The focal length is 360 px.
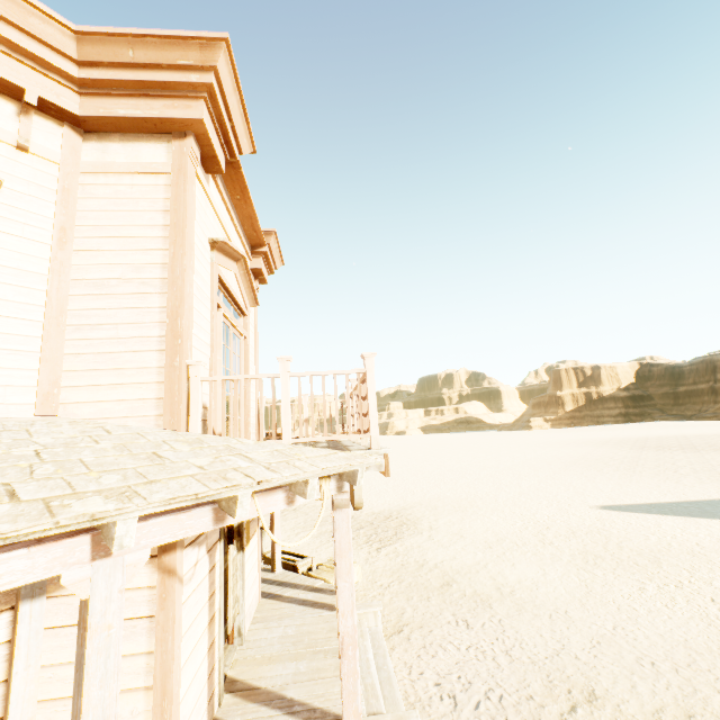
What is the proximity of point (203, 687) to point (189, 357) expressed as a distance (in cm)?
363

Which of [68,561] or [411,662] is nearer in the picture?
[68,561]

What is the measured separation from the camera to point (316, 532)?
1322 cm

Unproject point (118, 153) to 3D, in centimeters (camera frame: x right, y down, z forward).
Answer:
(-276, -236, 411)

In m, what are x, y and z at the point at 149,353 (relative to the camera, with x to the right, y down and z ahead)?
(-2.18, -0.06, 3.73)

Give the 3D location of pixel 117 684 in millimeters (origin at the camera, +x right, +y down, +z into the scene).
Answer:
(-1353, 1812, 2010)

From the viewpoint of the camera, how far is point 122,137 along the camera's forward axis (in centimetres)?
416

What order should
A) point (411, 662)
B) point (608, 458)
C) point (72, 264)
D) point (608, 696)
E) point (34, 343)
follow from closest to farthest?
point (34, 343) < point (72, 264) < point (608, 696) < point (411, 662) < point (608, 458)

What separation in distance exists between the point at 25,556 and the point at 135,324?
97.5 inches

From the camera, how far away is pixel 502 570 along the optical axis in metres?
8.84

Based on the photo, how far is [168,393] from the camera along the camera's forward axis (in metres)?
3.64

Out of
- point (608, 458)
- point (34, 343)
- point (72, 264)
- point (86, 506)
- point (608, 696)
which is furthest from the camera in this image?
point (608, 458)

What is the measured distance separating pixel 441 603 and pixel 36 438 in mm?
7673

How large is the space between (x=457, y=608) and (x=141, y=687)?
5.99 metres

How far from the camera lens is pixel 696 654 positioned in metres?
5.43

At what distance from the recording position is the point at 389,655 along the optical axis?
19.3ft

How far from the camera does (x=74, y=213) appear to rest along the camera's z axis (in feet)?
12.8

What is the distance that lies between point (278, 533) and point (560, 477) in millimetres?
18948

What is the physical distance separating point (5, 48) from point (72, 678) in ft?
19.3

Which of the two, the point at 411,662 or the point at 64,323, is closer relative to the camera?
the point at 64,323

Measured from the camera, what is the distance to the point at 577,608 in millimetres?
6930

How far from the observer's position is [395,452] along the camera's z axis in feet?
161
